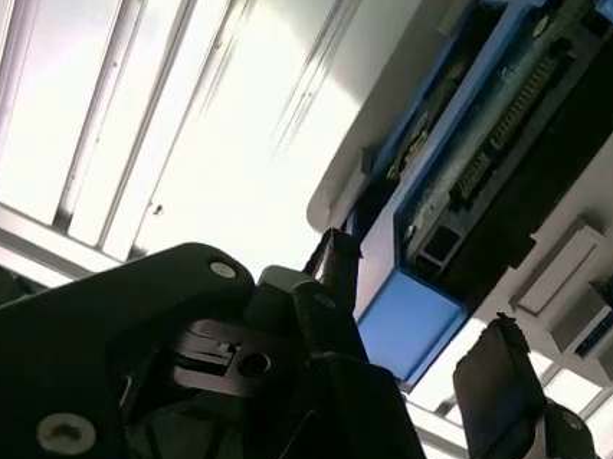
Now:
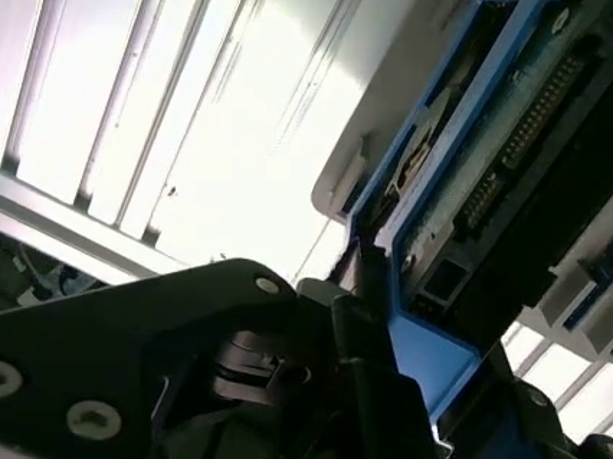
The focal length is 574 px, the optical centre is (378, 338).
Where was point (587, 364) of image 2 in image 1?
[599, 390]
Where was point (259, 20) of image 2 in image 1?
[250, 24]
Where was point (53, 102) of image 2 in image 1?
[28, 115]
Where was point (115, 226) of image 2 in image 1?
[98, 247]
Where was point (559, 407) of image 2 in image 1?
hidden
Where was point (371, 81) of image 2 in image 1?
[371, 92]
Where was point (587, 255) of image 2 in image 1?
[601, 276]
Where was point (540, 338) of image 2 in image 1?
[550, 363]
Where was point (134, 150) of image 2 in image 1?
[116, 166]
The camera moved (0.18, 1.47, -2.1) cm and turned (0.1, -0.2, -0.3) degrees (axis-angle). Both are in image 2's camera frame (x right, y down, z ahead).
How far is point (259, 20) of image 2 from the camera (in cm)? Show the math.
In image 1: (250, 24)
Lens distortion: small
With the camera's turn undone = (250, 24) rotated by (-0.1, 0.2, 0.3) degrees = (254, 25)
Parallax in x = 254 - 259 = -5 px, too small to triangulate
Estimated depth ~ 27.0 cm
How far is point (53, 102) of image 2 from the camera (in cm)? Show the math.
In image 1: (28, 115)
Lens distortion: small
With the camera's turn undone = (28, 115) rotated by (-0.1, 0.2, 0.3) degrees = (32, 115)
Parallax in x = 32 - 53 = -21 px
Pixels from centre = 32 - 378 = -346 px
Depth = (focal length * move right - pixels from centre * move ahead) / parallax = (574 * 0.18 - (-346) * (-2.1)) / (-21) = (103.32 - 726.6) / (-21) = -623.28 / (-21) = 29.7 cm
